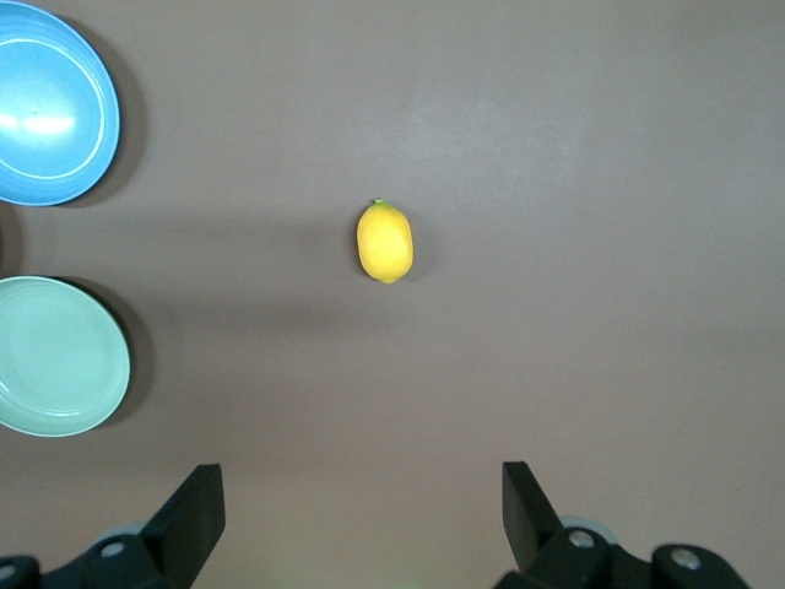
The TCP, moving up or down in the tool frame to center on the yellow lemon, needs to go 75mm up.
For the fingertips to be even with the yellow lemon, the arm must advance 344mm.
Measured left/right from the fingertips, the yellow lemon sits 4mm to the right.
